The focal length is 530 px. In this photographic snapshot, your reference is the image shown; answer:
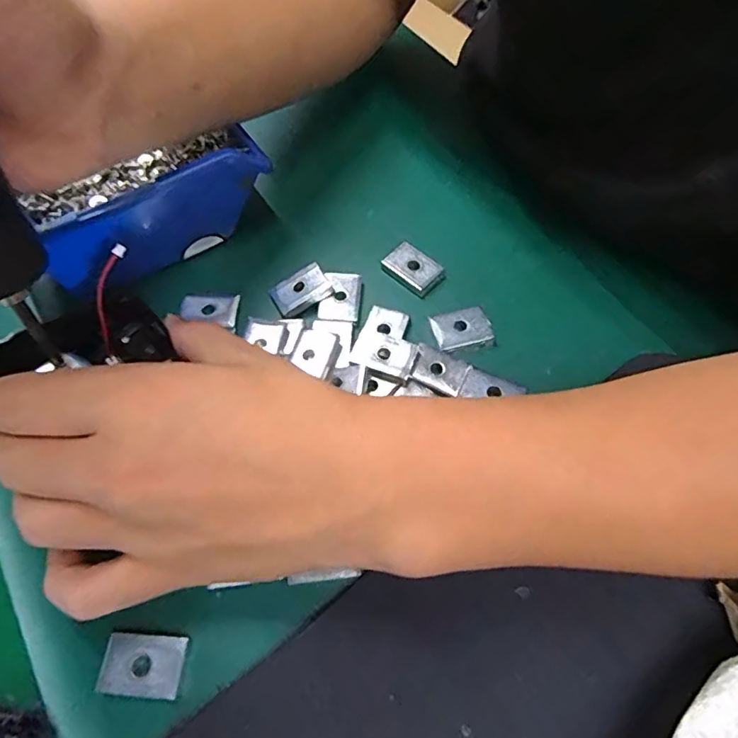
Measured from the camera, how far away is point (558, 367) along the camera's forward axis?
248mm

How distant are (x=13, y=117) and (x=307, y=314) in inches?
5.37

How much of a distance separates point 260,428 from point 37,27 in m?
0.122

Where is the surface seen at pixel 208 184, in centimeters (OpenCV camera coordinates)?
(-7.3, -8.4, 24.3)

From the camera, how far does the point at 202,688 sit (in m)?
0.187

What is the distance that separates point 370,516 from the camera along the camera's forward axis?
6.34 inches

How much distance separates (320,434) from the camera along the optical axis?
166mm

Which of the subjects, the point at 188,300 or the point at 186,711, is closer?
the point at 186,711

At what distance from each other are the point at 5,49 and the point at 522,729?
0.824 ft

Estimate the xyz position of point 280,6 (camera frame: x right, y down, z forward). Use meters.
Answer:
(-0.040, -0.162, 0.238)

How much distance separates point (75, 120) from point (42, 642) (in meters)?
0.184

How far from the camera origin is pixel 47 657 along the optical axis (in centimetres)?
19.5

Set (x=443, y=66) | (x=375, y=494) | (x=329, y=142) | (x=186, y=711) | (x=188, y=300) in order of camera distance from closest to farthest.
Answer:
(x=375, y=494), (x=186, y=711), (x=188, y=300), (x=329, y=142), (x=443, y=66)

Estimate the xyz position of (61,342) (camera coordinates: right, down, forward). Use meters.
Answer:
(-0.133, -0.011, 0.229)

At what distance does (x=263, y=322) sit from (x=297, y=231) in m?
0.064

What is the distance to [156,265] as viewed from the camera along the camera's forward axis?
0.891 feet

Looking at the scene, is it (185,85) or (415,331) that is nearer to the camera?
(185,85)

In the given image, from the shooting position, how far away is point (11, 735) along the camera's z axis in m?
0.182

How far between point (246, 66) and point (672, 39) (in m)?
0.163

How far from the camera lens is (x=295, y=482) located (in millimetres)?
163

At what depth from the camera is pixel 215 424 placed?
0.162 metres

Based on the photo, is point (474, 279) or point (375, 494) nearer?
point (375, 494)

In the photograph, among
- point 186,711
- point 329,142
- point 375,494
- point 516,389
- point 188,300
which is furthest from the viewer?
point 329,142
